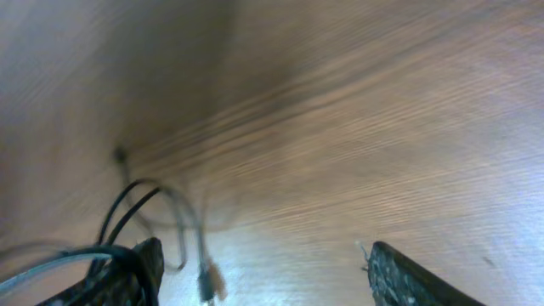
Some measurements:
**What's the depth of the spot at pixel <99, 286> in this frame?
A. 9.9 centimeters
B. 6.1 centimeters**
B.

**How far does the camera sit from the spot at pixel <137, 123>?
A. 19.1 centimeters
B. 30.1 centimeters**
B.

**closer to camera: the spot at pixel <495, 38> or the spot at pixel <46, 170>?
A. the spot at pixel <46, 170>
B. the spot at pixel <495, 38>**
B.

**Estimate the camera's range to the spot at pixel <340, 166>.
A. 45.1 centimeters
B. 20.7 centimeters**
B.

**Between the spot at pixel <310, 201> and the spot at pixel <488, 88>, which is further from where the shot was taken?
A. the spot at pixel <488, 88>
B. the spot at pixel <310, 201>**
B.

